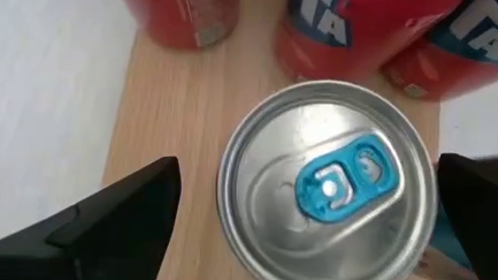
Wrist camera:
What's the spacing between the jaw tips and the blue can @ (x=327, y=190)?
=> 1.3 centimeters
